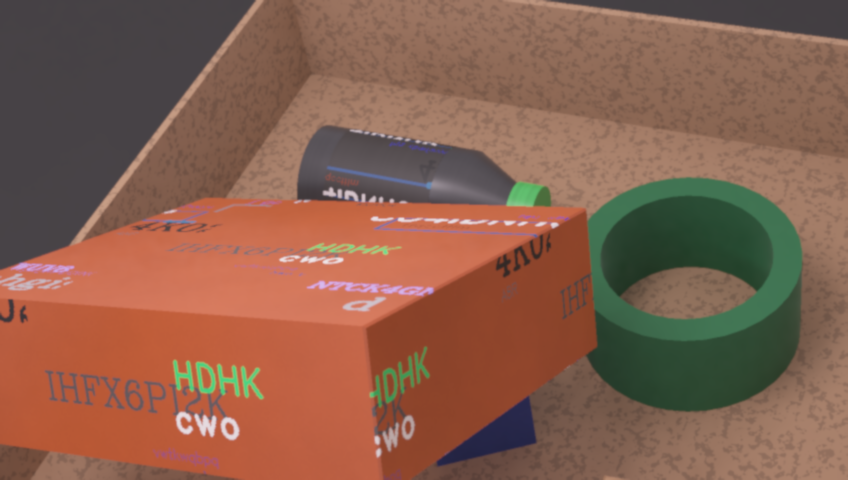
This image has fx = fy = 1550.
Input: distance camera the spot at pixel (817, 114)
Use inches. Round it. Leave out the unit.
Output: 30
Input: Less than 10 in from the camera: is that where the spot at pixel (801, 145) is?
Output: No.
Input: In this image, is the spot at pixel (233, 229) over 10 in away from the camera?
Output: Yes.
